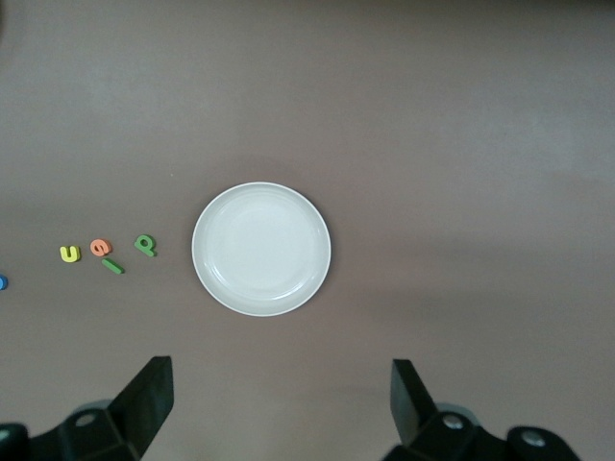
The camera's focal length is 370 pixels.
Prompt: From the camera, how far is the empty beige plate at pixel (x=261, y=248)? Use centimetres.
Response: 55 cm

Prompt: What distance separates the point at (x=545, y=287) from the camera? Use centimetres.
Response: 57 cm

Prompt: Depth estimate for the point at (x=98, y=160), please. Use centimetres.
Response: 53 cm

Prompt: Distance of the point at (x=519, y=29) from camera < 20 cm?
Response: Nope

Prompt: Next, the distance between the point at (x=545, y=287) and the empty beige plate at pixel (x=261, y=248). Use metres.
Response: 0.44 m

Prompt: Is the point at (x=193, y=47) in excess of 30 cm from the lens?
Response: Yep

